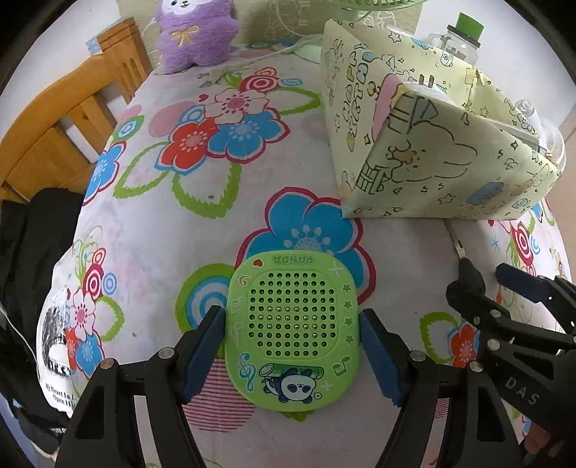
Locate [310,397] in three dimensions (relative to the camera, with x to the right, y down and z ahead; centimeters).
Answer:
(1.0, 7.5, 9.6)

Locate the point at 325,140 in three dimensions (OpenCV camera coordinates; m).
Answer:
(0.030, -0.095, 0.171)

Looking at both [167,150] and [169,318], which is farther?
[167,150]

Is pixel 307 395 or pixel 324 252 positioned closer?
pixel 307 395

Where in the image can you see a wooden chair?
(57, 133)

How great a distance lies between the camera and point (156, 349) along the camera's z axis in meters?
0.113

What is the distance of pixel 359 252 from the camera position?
0.138 m

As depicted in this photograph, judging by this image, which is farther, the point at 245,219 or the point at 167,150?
the point at 167,150

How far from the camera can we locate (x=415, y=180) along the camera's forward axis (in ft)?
0.321

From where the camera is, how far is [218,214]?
0.476ft

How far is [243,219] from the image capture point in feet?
0.472

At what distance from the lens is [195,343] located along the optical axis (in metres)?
0.081

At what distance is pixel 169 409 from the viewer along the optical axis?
0.047m

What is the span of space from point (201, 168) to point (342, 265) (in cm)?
13.1

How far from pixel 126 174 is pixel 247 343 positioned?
190 mm

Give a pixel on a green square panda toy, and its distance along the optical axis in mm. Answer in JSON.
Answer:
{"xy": [293, 333], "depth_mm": 110}

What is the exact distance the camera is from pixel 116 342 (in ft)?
0.365

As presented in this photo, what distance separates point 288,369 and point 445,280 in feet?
0.410

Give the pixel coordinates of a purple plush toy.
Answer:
(196, 34)

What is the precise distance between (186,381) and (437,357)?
0.149 meters
